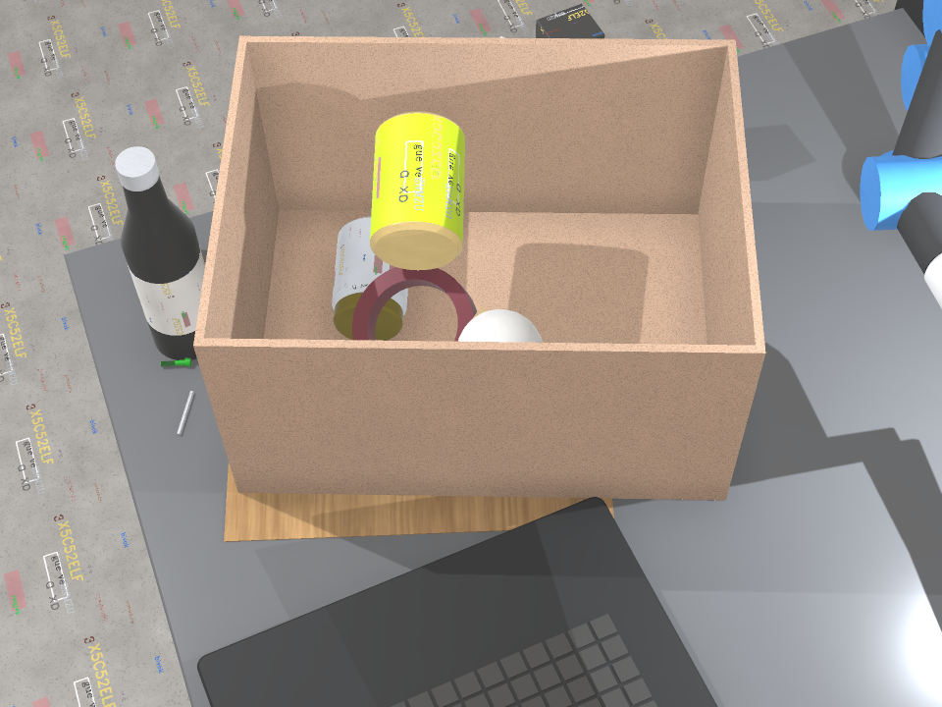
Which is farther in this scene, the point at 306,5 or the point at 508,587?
the point at 306,5

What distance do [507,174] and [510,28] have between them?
4.339ft

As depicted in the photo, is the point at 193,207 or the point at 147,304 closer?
the point at 147,304

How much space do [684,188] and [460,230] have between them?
0.863ft

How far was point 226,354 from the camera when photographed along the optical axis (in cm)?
107.4

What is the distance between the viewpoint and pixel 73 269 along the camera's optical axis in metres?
1.377

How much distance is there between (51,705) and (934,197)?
1347mm

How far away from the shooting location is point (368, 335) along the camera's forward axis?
4.078 feet

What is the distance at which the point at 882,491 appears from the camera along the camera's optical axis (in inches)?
48.91

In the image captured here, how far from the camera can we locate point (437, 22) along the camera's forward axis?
2.627m

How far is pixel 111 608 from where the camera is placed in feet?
6.690

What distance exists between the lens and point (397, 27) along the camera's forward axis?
262.2 cm

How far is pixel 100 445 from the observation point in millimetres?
2177

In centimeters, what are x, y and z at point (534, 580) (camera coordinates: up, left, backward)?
(-17.8, -5.0, -118.9)

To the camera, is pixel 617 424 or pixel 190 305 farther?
pixel 190 305

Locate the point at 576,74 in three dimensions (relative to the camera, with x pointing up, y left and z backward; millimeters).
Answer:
(229, -87, -1246)

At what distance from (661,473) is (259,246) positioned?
39.3cm

